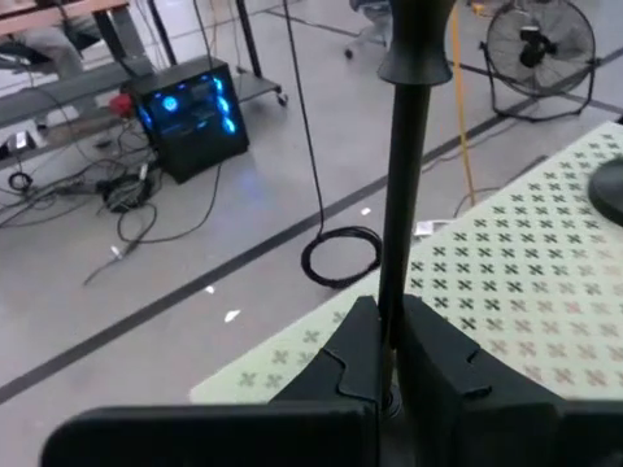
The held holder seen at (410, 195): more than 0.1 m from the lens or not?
nope
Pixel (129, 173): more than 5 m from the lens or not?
nope
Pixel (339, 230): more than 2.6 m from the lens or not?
nope
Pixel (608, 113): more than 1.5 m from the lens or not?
yep
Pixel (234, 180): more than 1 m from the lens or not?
yep
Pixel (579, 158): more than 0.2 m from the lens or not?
yep
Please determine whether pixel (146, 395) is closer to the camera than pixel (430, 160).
yep
